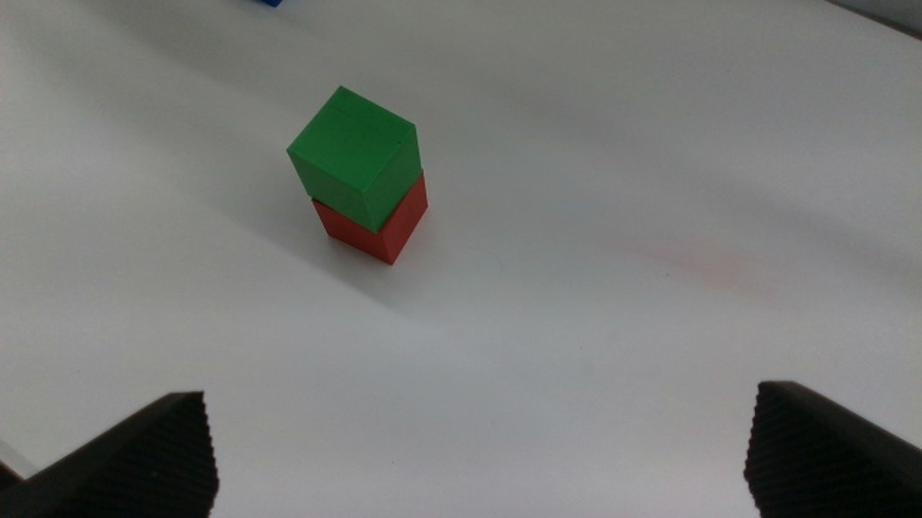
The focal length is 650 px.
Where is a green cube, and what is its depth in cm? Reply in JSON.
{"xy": [353, 151], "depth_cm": 33.9}
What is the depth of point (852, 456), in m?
0.090
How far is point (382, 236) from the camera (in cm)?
38.6
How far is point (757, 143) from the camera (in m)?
0.458
